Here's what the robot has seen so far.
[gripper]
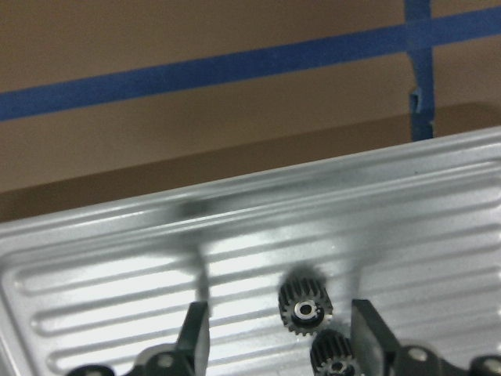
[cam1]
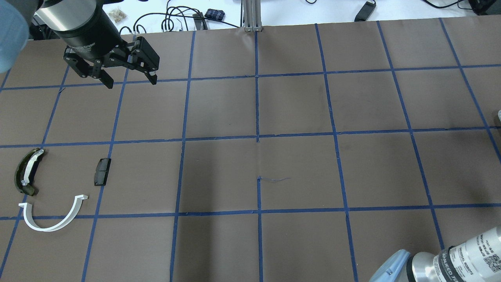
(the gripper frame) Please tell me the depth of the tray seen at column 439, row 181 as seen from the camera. around 148 millimeters
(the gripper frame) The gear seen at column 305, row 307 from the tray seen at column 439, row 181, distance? around 75 millimeters
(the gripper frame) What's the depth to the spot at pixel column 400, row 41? around 136 millimeters
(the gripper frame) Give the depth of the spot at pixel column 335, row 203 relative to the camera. around 148 millimeters
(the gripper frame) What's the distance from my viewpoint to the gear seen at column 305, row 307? around 152 millimeters
